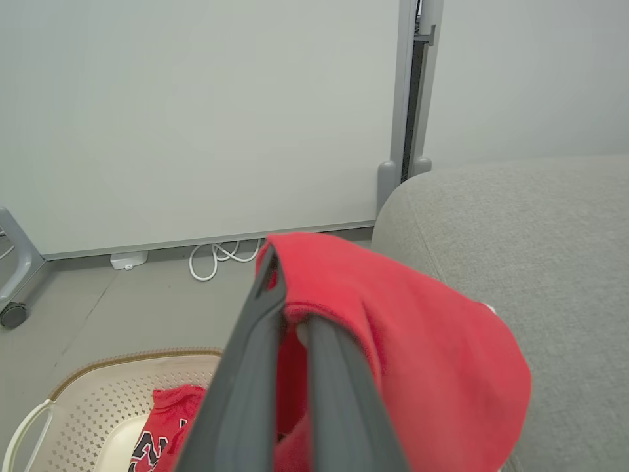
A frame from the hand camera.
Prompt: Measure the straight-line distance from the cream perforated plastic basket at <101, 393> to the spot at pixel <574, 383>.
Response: about 0.595 metres

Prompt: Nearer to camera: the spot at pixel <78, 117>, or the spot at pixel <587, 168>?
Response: the spot at pixel <587, 168>

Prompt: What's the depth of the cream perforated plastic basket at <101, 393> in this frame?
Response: about 0.482 metres

